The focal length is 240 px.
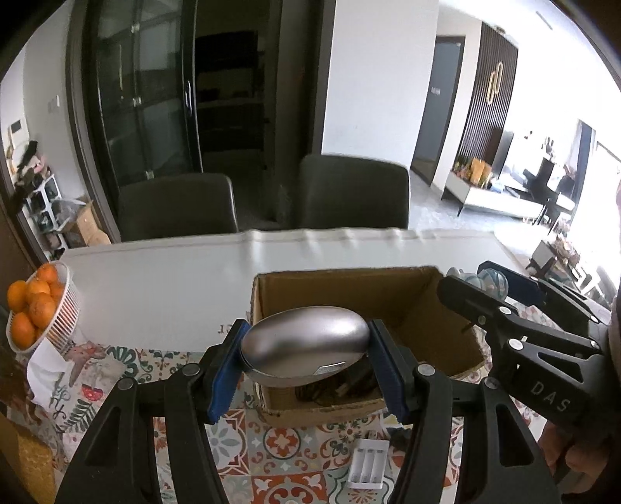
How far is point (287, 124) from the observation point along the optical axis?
4.220ft

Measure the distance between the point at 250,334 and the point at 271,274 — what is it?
0.546 feet

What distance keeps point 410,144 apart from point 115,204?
206.6 cm

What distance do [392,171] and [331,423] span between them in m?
0.714

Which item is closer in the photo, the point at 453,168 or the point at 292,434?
the point at 292,434

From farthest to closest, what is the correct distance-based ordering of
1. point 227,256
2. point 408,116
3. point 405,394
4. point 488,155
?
point 488,155 > point 408,116 > point 227,256 > point 405,394

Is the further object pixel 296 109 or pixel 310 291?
pixel 296 109

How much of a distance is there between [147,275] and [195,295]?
14.1cm

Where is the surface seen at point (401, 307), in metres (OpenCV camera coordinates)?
(0.141, 0.066, 0.337)

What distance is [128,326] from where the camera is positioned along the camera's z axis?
13.51 inches

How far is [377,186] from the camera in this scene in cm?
71.2

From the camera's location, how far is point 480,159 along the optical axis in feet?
6.963

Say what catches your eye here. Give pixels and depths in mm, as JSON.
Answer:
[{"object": "cardboard box", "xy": [349, 295], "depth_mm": 298}, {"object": "table", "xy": [163, 287], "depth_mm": 419}]

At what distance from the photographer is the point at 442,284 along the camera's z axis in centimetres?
12.9

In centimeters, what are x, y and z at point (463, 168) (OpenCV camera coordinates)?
(170.2, -103.8, 205.3)

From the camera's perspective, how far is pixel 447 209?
92.15 inches

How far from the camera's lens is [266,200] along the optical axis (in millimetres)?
1673

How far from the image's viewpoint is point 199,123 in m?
2.432
